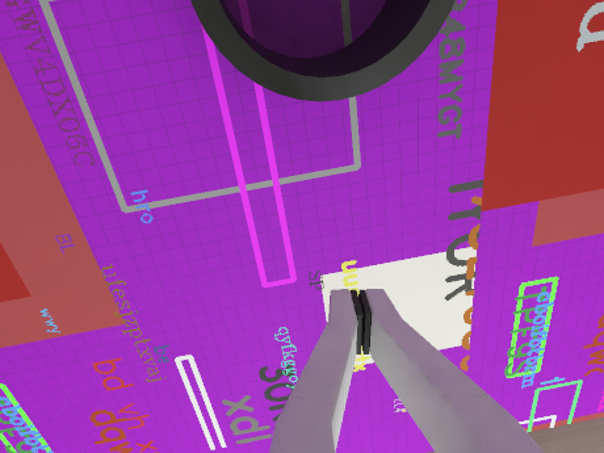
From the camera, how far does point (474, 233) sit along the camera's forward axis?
0.259 meters

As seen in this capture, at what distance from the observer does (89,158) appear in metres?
0.208

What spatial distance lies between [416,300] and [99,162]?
0.199 m

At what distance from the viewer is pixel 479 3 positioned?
19.9 cm

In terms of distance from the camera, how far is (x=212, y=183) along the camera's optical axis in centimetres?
22.3

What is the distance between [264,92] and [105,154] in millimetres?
81

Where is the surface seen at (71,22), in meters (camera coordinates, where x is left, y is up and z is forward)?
(0.095, 0.084, 0.181)

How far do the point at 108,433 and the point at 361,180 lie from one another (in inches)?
9.74

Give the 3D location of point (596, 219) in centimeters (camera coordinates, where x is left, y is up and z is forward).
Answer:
(-17.6, 0.4, 26.6)

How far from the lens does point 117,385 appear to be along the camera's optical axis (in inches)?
11.02

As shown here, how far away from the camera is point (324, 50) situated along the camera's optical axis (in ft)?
0.655

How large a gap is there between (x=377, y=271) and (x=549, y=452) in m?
0.406

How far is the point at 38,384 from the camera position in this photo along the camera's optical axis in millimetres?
271

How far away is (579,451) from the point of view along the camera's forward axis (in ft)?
1.628

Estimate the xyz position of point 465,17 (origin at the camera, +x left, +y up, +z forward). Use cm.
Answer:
(-7.4, 9.4, 20.1)

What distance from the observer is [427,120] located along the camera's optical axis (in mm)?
222
